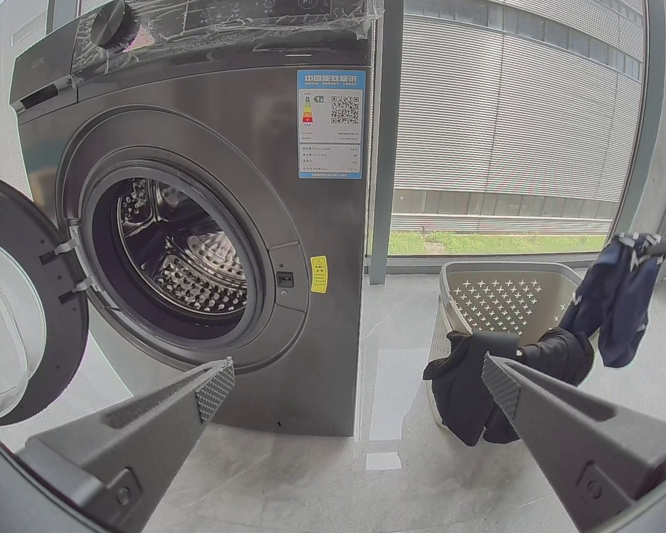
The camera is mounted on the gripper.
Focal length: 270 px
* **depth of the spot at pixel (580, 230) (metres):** 1.12
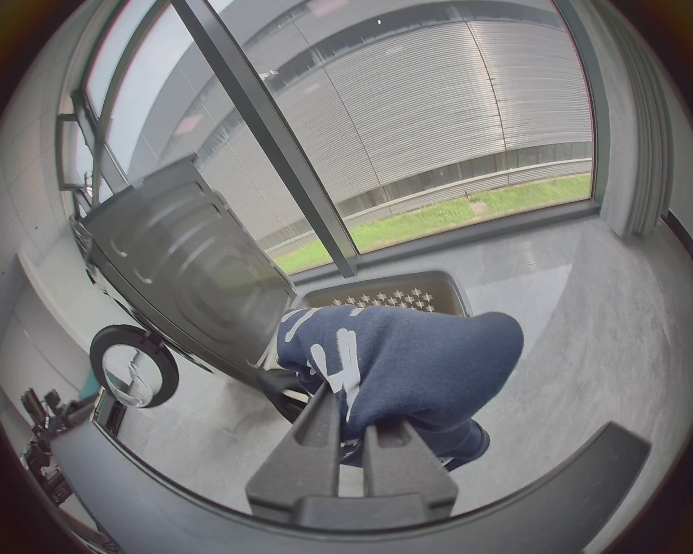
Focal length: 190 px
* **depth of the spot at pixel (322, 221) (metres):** 0.78
